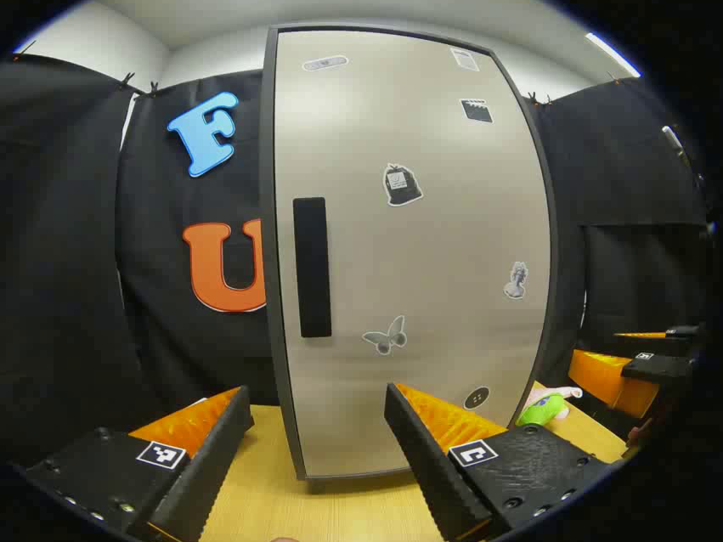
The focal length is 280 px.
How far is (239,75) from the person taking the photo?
67.7cm

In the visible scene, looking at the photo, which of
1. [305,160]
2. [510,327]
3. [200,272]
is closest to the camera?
[305,160]

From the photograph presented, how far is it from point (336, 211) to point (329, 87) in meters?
0.183

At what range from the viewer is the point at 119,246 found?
591mm

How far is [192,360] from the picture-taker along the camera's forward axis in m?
0.669

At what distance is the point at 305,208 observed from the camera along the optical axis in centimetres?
24.3

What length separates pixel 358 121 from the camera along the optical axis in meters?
0.263

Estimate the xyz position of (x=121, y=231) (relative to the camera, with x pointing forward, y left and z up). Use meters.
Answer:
(0.594, 0.744, 0.145)

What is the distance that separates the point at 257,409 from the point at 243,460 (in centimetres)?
24.3

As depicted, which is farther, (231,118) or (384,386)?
(231,118)

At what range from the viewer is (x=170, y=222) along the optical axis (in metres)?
0.656

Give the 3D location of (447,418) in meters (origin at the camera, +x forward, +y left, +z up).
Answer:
(0.105, -0.043, -0.076)

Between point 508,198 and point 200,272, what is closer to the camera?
point 508,198

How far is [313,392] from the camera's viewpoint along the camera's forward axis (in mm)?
285

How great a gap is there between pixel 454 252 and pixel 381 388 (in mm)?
197

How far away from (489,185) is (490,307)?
0.165 metres

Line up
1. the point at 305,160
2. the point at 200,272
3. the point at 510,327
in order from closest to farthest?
the point at 305,160, the point at 510,327, the point at 200,272

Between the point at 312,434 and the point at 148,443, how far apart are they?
0.971 feet

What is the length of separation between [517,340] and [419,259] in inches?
7.63

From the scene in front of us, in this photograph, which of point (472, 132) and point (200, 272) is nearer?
point (472, 132)

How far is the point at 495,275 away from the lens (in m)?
0.298

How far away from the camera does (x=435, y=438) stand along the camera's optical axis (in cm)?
8.8

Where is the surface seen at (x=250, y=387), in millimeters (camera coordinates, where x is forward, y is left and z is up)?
(696, 322, -403)
